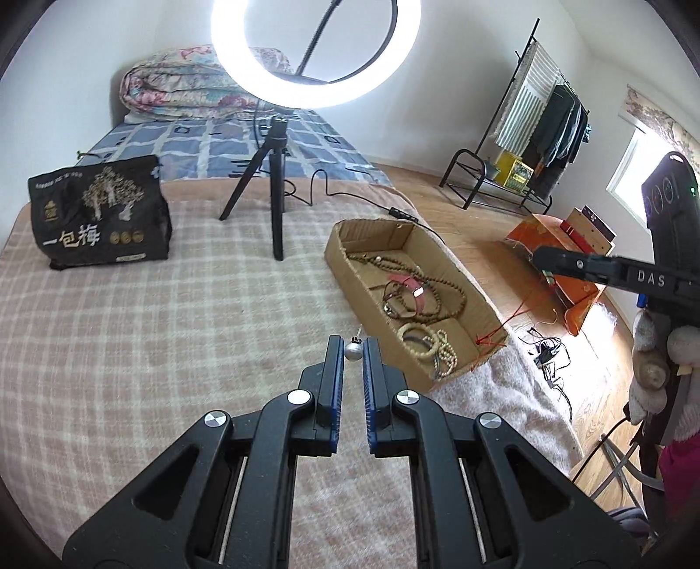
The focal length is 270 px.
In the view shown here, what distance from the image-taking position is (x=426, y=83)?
148.4 centimetres

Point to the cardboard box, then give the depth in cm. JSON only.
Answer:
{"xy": [345, 262], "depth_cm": 33.4}

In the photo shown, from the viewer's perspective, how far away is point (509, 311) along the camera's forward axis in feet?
3.485

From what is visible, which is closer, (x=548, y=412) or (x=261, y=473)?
(x=261, y=473)

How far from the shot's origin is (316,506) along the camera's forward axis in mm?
175

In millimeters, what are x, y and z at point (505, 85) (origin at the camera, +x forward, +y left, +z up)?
(1591, -1331, 1633)

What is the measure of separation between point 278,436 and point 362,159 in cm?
94.9

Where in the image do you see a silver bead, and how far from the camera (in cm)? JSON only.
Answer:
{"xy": [352, 350], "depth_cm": 13.3}

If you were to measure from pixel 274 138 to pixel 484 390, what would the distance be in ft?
1.477

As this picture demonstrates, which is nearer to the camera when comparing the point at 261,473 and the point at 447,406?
the point at 261,473

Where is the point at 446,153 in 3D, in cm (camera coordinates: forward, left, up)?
(201.2, -80.3, 103.4)

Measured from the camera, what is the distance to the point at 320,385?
87 millimetres

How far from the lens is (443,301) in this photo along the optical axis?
0.418m

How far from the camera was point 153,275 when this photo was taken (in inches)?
11.35

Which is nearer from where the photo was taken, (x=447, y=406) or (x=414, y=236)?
(x=447, y=406)

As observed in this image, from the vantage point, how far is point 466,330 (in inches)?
15.01

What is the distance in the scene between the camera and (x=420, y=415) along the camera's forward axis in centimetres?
7.0

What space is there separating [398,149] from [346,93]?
175.3 centimetres

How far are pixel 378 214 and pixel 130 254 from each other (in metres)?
0.479
